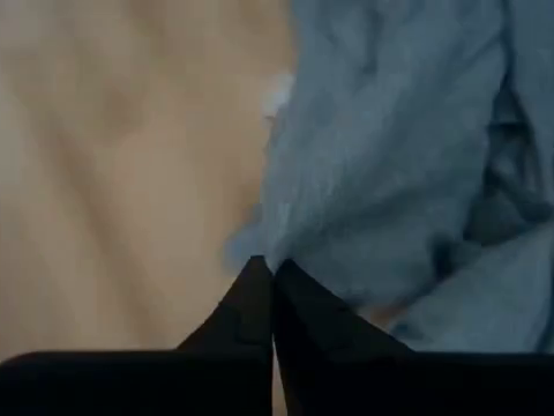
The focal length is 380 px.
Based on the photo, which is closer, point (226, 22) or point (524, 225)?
point (524, 225)

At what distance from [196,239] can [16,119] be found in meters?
0.229

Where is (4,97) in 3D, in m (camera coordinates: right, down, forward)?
(-0.278, -0.113, 0.355)

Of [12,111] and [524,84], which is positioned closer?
[524,84]

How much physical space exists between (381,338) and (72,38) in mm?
397

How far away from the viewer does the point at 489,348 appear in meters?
0.220

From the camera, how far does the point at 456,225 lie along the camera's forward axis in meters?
0.262

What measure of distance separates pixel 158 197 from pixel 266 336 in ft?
0.894

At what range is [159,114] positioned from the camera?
0.320 meters

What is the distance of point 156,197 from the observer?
0.316m

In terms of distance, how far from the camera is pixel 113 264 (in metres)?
0.321

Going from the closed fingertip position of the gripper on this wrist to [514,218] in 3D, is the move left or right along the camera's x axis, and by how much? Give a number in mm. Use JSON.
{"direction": "right", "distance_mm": 152}

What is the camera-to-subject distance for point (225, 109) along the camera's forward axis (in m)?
0.308

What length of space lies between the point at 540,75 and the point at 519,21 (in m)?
0.039

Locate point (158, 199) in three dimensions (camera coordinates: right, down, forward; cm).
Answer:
(-10.3, -0.7, 31.6)

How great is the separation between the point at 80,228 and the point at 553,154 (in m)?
0.366

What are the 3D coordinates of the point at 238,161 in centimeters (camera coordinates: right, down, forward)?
(-3.2, -3.8, 30.3)

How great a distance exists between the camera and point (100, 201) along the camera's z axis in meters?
0.327

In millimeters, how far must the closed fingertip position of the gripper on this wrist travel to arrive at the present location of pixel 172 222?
221

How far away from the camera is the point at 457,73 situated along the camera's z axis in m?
0.256

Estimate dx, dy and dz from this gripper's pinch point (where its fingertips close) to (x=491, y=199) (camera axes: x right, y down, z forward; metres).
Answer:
(0.142, -0.026, 0.152)

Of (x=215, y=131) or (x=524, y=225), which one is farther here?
(x=215, y=131)

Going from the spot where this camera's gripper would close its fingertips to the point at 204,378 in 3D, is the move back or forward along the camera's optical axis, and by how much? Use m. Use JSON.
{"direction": "back", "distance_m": 0.075}

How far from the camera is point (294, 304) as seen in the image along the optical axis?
7.9 cm
